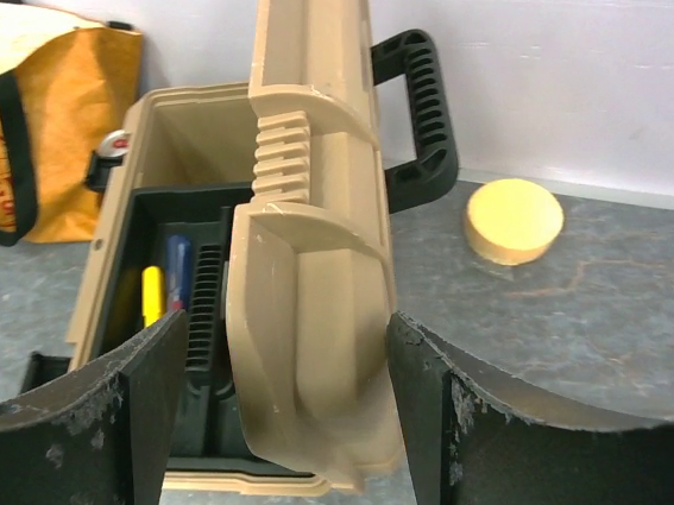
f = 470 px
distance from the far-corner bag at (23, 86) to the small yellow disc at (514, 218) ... 615 mm
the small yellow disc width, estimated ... 111 mm
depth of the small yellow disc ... 564 mm
